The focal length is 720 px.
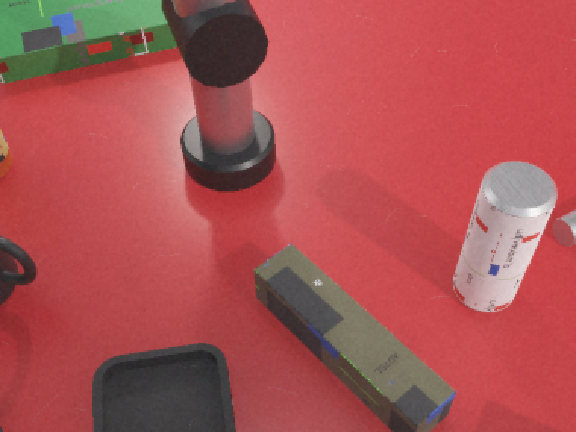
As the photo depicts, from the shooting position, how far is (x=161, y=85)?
788 mm

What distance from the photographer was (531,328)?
587mm

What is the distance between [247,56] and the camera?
58.3cm

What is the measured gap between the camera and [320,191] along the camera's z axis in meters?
0.687

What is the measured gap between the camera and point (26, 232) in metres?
0.663

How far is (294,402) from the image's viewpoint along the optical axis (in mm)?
550

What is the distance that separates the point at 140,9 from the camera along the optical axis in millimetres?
818

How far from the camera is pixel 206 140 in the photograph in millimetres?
667

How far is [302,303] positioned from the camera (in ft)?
1.825
